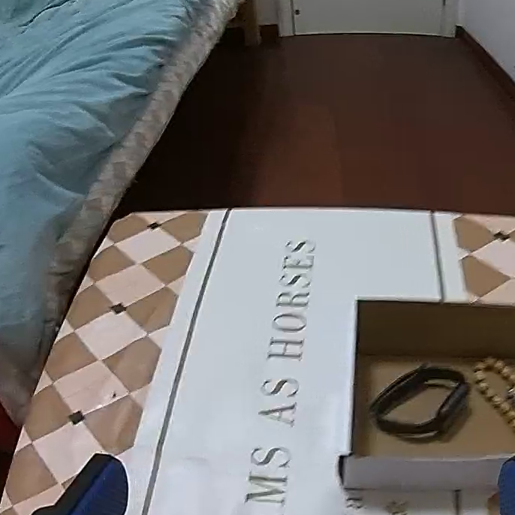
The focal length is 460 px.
1. Please say whether the black wristband is narrow enough for gripper fingers that open to 5 cm.
(A) Yes (B) No
(B)
2. For the black wristband to end up horizontally centred in the image, which way sideways does it need to move?
(A) right (B) left
(B)
